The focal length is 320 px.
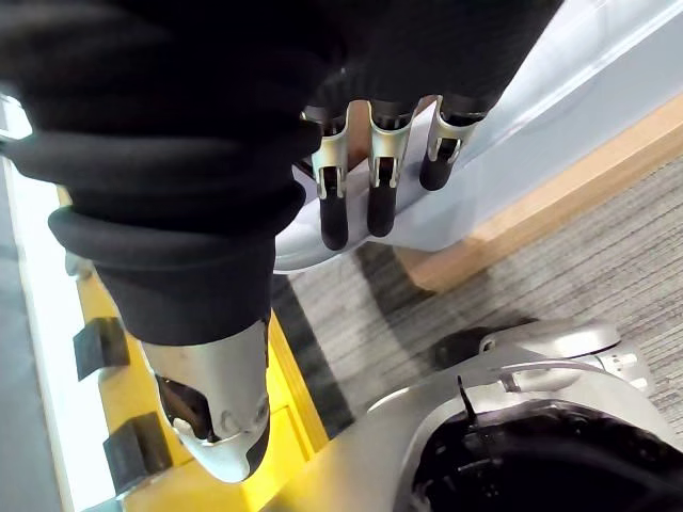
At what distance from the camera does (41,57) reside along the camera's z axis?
38mm

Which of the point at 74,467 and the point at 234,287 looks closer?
the point at 234,287

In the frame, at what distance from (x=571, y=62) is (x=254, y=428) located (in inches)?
7.68

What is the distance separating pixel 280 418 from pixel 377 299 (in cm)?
29.8

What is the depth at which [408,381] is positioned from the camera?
0.619 metres

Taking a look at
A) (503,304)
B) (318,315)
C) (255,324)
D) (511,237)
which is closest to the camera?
(255,324)

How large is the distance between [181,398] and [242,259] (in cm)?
4.1

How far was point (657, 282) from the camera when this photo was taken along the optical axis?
0.482 m

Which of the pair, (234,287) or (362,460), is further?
(362,460)

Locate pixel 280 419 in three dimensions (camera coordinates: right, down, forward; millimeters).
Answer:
(-81, 225, 485)

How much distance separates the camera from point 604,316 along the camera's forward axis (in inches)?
19.86

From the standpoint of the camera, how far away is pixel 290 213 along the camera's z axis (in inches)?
2.51

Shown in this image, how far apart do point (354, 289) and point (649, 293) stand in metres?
0.478

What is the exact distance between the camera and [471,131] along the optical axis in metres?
0.122

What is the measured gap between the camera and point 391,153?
0.126 metres

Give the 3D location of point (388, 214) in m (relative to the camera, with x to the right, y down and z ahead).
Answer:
(0.026, -0.026, 0.156)

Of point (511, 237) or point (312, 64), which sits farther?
point (511, 237)

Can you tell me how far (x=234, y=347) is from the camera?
0.238ft

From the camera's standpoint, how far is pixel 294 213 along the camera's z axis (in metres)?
0.065

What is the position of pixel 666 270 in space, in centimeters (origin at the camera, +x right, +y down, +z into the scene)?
(49.6, 0.1, 47.9)

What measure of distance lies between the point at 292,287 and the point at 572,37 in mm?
671

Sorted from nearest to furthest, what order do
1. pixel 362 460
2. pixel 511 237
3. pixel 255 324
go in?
1. pixel 255 324
2. pixel 362 460
3. pixel 511 237

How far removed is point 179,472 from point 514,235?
25.50 inches
